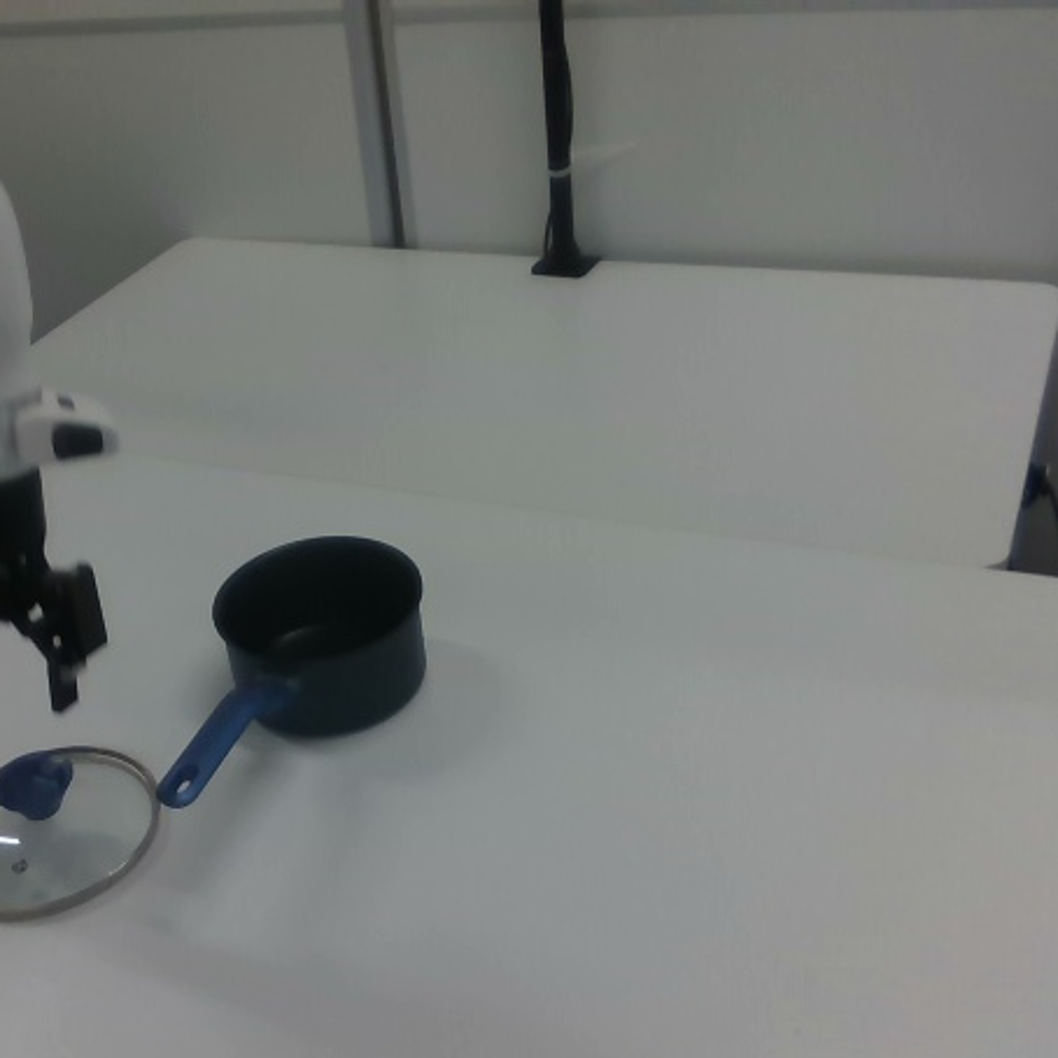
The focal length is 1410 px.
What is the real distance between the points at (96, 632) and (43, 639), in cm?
3.4
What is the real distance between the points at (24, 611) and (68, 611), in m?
0.035
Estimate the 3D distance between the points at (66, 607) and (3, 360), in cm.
16.0
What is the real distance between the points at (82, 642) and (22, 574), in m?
0.058
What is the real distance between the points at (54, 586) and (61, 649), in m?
0.048
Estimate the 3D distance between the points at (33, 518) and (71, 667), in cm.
10.5
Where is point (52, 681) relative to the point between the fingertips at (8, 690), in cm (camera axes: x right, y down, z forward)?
3.8, -1.0, -3.7
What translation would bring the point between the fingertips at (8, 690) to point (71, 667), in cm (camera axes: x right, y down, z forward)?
4.9, -1.8, -3.1
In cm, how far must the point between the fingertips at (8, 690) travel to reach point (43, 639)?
7.1
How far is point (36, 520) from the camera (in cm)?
90.3
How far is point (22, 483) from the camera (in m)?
0.884
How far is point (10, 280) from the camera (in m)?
0.833
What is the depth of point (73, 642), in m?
0.906
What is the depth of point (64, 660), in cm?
92.3
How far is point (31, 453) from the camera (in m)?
0.870
